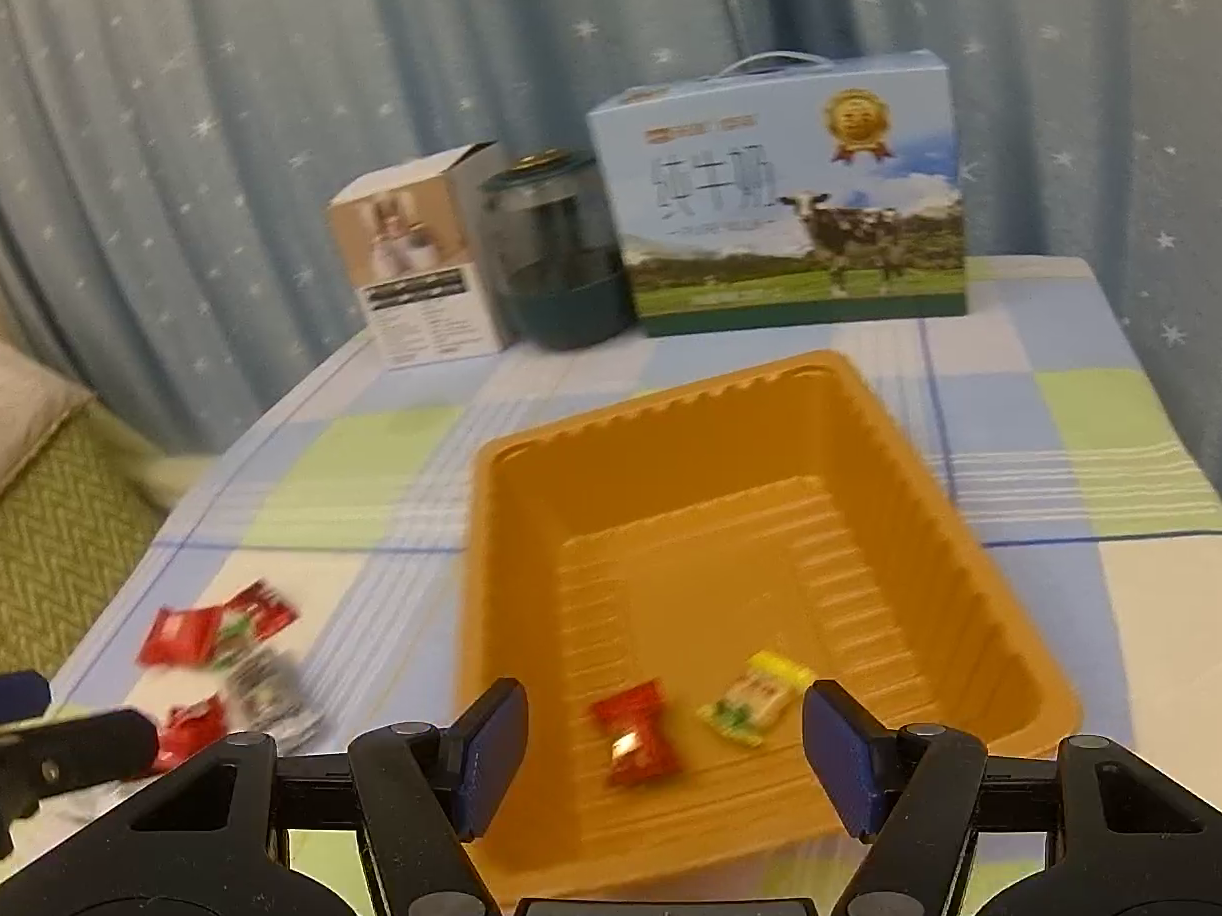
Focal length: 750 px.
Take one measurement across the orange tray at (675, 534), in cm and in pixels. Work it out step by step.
Actual span ~ 21.4 cm
Opposite edges: (458, 692), (979, 545)
Span in pixels = sqrt((979 - 458)**2 + (692 - 545)**2) = 541 px
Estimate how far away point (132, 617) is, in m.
0.486
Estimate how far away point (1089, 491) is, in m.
0.373
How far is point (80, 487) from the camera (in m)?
0.959
